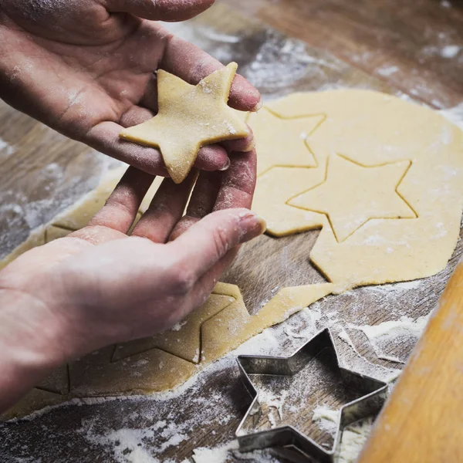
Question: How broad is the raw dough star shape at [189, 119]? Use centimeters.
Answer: 6.1 cm

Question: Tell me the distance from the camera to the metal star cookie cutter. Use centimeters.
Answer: 39.8 cm

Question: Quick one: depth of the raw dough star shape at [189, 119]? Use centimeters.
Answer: 42.6 cm

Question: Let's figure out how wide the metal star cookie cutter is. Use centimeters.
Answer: 6.6 cm

